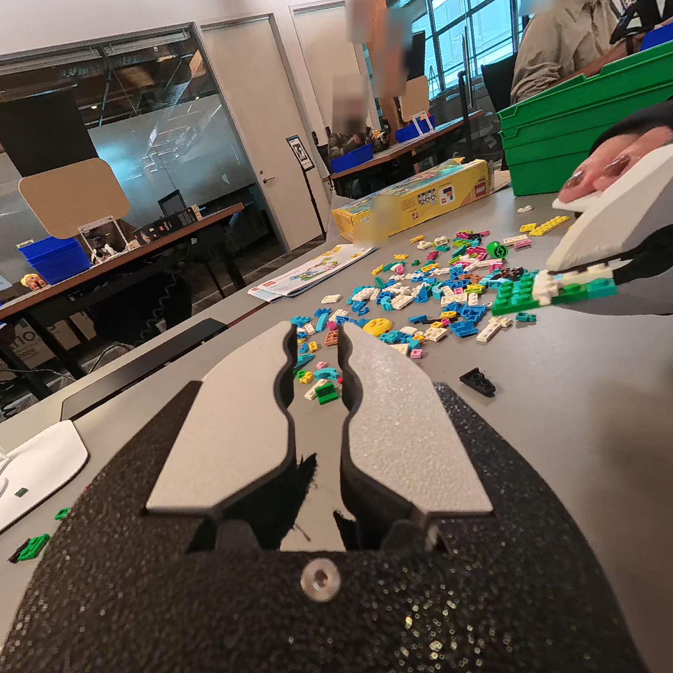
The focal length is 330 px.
Query: please estimate depth for the point at (433, 129)
A) 183 centimeters
B) 275 centimeters
Result: B
Query: Say the depth of the point at (42, 101).
A) 180 centimeters
B) 114 centimeters
Result: B
Query: The point at (273, 104) or the point at (456, 28): which one is farther away from the camera?
A) the point at (273, 104)
B) the point at (456, 28)
Result: B
Query: Distance, the point at (42, 101) to the point at (433, 129)?
A) 100 centimeters
B) 254 centimeters
C) 159 centimeters
Result: B
Query: Is the point at (191, 112) or the point at (506, 92) the nearer one?
A) the point at (506, 92)
B) the point at (191, 112)
Result: A
